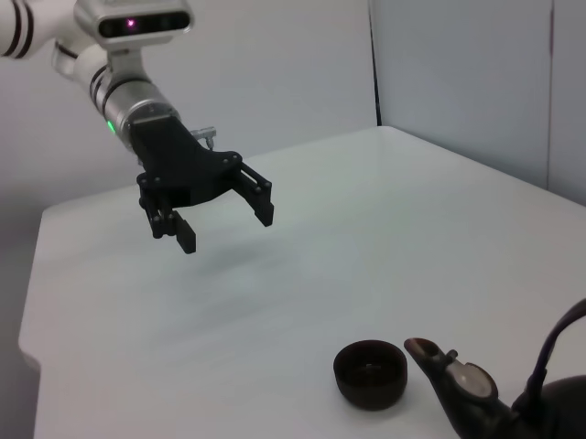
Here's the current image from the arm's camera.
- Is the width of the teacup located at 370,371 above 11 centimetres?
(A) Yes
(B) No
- B
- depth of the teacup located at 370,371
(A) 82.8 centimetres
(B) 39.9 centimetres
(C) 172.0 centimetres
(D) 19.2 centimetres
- B
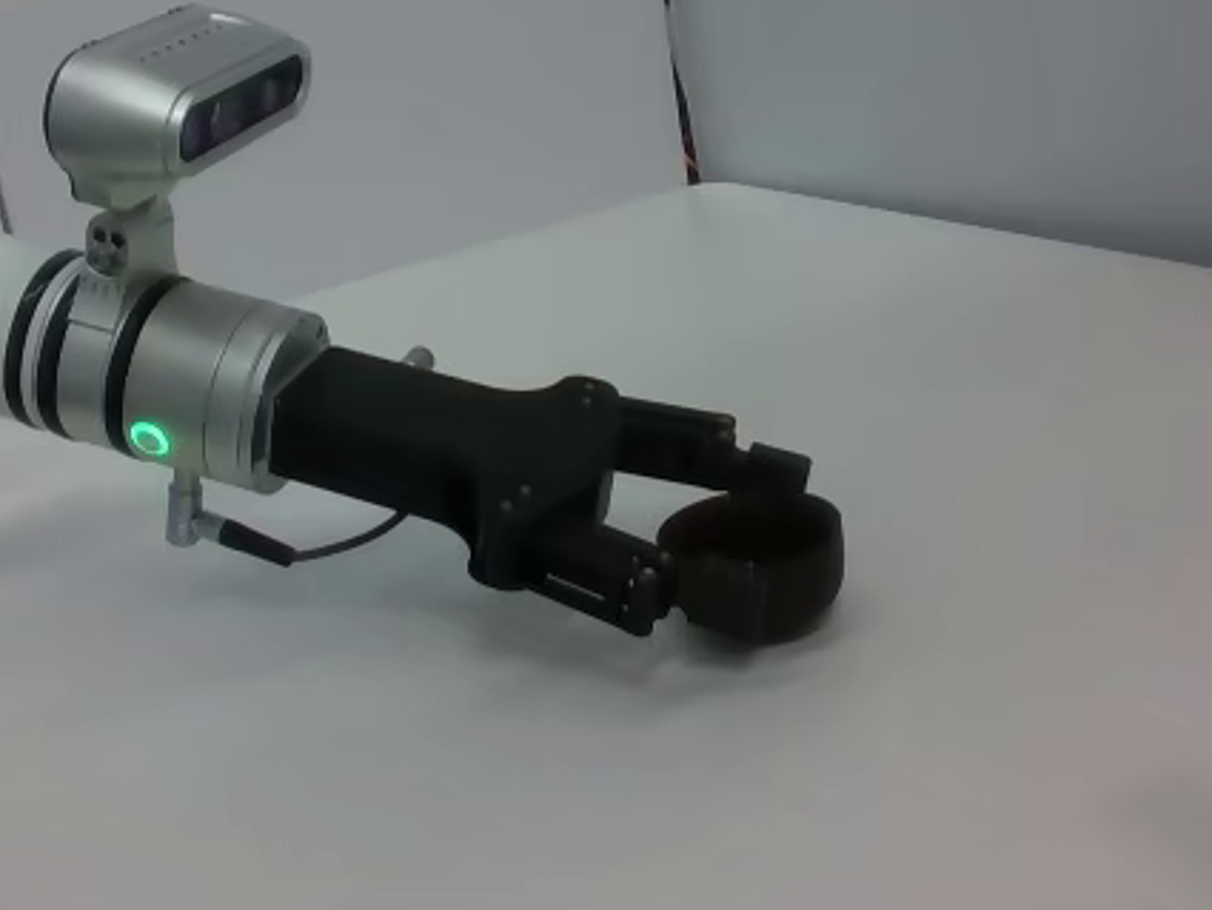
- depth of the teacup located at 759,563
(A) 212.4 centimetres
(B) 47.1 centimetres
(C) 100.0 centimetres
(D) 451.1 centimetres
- B
